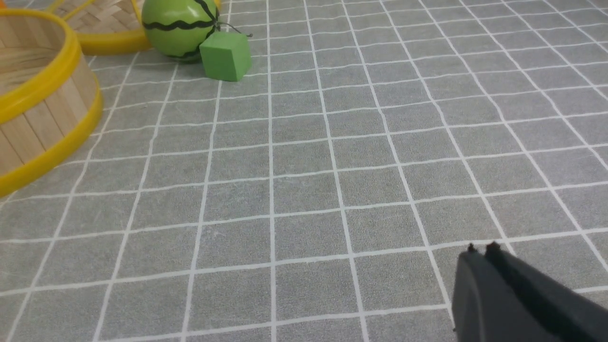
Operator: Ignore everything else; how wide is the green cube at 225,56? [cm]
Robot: 4.8
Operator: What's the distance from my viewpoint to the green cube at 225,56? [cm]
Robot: 40.7
